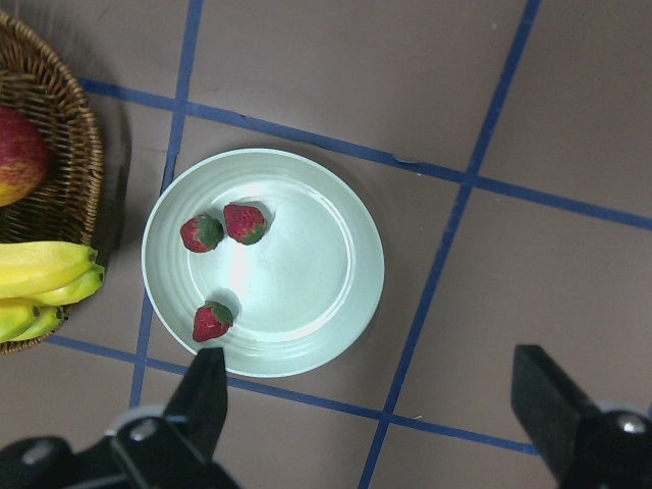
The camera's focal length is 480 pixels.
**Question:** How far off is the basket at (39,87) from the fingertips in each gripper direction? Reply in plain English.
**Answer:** The basket is 0.247 metres left, 0.114 metres up and 0.234 metres forward.

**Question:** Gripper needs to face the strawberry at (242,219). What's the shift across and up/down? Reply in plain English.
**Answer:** Move the gripper 0.088 metres left and 0.012 metres up.

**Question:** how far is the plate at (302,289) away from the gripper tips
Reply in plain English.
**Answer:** 0.260 metres away.

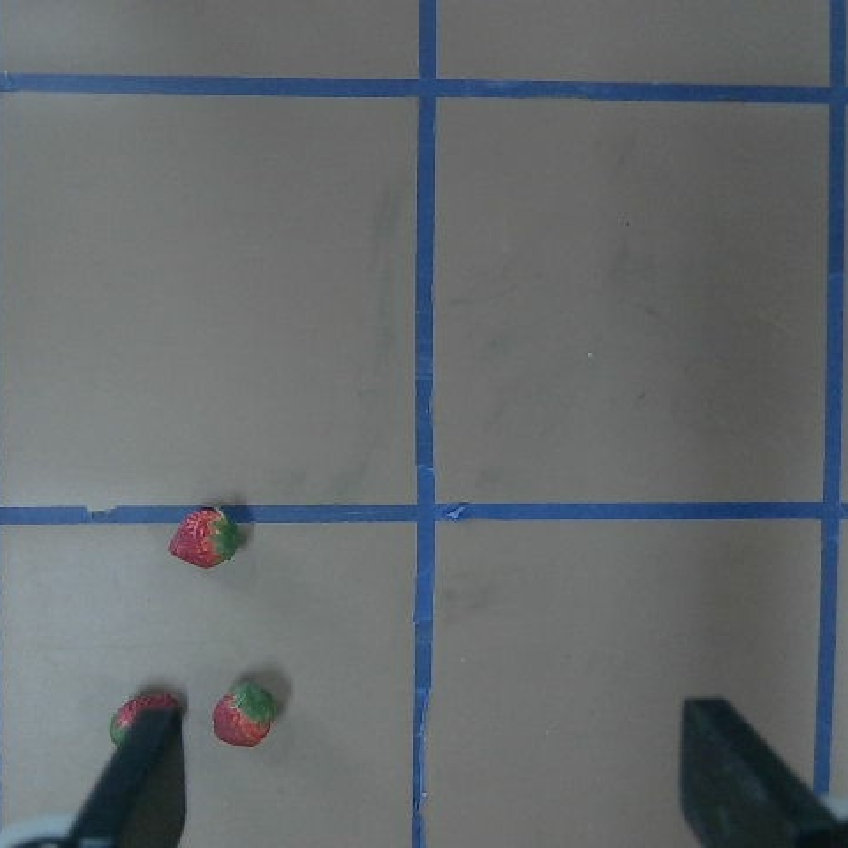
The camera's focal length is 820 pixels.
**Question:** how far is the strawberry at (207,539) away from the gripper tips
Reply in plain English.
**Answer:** 0.292 metres away.

